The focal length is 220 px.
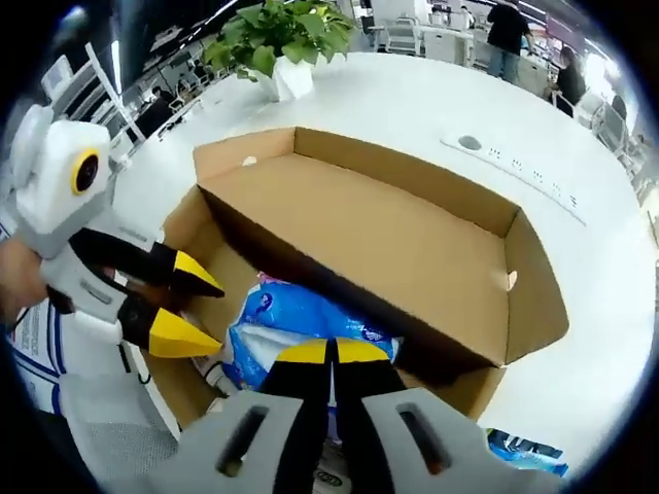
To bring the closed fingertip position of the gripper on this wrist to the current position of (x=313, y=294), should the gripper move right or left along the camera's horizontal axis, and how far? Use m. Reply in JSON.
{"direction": "left", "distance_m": 0.022}

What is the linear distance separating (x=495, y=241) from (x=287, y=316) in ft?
0.633

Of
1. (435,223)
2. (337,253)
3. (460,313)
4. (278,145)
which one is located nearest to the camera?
(460,313)

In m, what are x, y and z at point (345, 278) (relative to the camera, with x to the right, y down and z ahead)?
(0.008, 0.018, 0.111)

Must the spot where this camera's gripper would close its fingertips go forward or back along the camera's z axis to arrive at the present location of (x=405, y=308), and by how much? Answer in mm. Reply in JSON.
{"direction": "back", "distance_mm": 31}

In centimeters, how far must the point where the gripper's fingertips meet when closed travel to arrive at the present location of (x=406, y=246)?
6.7

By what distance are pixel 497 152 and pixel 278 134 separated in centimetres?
33.5

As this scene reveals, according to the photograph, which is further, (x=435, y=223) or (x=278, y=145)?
(x=278, y=145)

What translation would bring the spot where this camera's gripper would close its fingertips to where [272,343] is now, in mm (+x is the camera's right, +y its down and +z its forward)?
(-49, 11, 1)

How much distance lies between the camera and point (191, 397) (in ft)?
0.378

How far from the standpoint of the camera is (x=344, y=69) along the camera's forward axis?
21.61 inches

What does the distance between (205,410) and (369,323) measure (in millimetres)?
151

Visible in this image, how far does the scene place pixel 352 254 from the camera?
126 mm

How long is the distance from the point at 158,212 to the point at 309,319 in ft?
1.480

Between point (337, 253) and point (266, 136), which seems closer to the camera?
point (337, 253)

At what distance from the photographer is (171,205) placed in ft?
1.178

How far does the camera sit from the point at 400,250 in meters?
0.134

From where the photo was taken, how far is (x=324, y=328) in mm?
125

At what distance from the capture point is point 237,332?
143 millimetres

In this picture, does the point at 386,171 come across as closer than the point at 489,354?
No

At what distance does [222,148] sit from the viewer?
206 mm

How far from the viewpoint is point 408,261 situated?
126mm

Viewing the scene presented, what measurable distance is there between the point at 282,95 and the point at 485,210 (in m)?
0.532

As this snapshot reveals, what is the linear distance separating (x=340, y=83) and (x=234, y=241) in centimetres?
50.0

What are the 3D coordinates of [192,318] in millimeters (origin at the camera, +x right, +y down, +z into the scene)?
(-156, 86, 199)

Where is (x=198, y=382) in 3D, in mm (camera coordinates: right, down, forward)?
(-123, 130, 143)

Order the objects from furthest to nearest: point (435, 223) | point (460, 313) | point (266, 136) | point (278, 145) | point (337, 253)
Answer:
point (278, 145) > point (266, 136) > point (435, 223) > point (337, 253) > point (460, 313)
